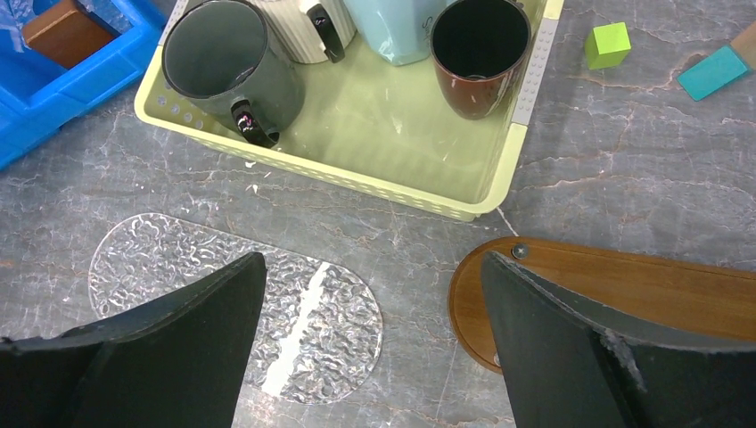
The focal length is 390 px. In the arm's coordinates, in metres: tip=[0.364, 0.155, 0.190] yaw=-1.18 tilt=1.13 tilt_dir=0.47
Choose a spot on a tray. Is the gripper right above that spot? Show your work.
Tray: pixel (379, 140)
Where the gripper would land: (410, 284)
Gap right in the picture ≈ -0.025 m
Gap up in the picture ≈ 0.128 m
Picture right, in the arm's axes = (cos(yaw), sin(yaw)) = (cos(-1.18), sin(-1.18)) = (0.381, -0.925)
Picture up, in the arm's axes = (-sin(yaw), cos(yaw)) = (0.925, 0.381)
Move = gap right * picture right + gap up * picture up = -0.025 * (0.381, -0.925) + 0.128 * (0.925, 0.381) = (0.109, 0.072) m
Goal = tip + move = (0.364, 0.155) + (0.109, 0.072) = (0.473, 0.227) m
Length of the move = sqrt(0.109^2 + 0.072^2) = 0.131 m
Lined up (within 0.02 m)? 0.131 >= 0.02, so no
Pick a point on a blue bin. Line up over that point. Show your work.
Blue bin: pixel (51, 94)
Where the gripper would land: (410, 284)
Gap right in the picture ≈ -0.329 m
Gap up in the picture ≈ 0.177 m
Picture right, in the arm's axes = (cos(yaw), sin(yaw)) = (cos(-1.18), sin(-1.18)) = (0.381, -0.925)
Picture up, in the arm's axes = (-sin(yaw), cos(yaw)) = (0.925, 0.381)
Move = gap right * picture right + gap up * picture up = -0.329 * (0.381, -0.925) + 0.177 * (0.925, 0.381) = (0.038, 0.372) m
Goal = tip + move = (0.364, 0.155) + (0.038, 0.372) = (0.402, 0.527) m
Length of the move = sqrt(0.038^2 + 0.372^2) = 0.374 m
Lined up before the move (within 0.02 m)? 0.374 >= 0.02, so no
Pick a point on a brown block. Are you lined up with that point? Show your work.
Brown block: pixel (64, 33)
Where the gripper would land: (410, 284)
Gap right in the picture ≈ -0.304 m
Gap up in the picture ≈ 0.225 m
Picture right, in the arm's axes = (cos(yaw), sin(yaw)) = (cos(-1.18), sin(-1.18)) = (0.381, -0.925)
Picture up, in the arm's axes = (-sin(yaw), cos(yaw)) = (0.925, 0.381)
Move = gap right * picture right + gap up * picture up = -0.304 * (0.381, -0.925) + 0.225 * (0.925, 0.381) = (0.092, 0.367) m
Goal = tip + move = (0.364, 0.155) + (0.092, 0.367) = (0.456, 0.522) m
Length of the move = sqrt(0.092^2 + 0.367^2) = 0.378 m
Lined up (within 0.02 m)? 0.378 >= 0.02, so no
